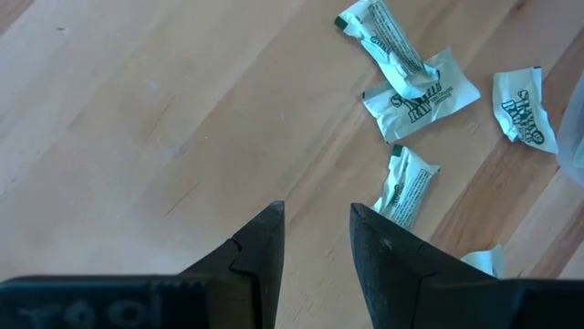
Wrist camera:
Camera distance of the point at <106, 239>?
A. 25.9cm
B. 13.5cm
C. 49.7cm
B. 13.5cm
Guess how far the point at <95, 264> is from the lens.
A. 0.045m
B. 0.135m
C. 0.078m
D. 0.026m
B. 0.135m
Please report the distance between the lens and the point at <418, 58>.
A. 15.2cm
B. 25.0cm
A. 15.2cm
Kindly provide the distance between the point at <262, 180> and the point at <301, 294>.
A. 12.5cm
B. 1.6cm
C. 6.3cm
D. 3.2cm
C. 6.3cm
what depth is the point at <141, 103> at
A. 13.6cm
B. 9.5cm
A. 13.6cm
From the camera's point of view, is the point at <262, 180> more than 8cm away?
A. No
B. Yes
B. Yes
